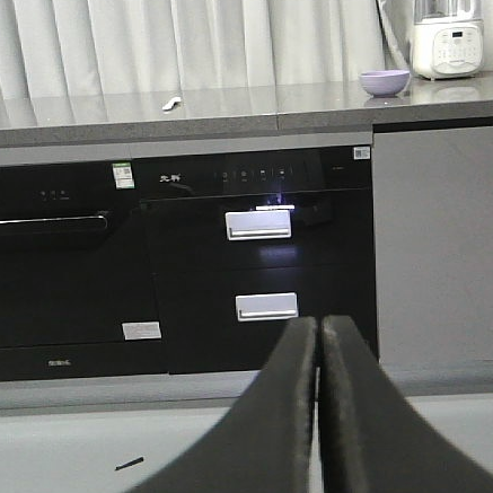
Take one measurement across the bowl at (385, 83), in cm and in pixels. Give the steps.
Physical span ≈ 11.5 cm
Endpoints: (361, 83), (406, 83)
Apparent span = 406 - 361 = 45 px
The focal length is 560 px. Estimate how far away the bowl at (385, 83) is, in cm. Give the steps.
Depth = focal length × physical span / apparent span = 560 × 11.5 / 45 = 143.1 cm
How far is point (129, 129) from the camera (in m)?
1.348
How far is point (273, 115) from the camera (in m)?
1.328
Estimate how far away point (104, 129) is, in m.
1.349
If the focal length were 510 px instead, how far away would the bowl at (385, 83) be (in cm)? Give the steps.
Depth = focal length × physical span / apparent span = 510 × 11.5 / 45 = 130.3 cm
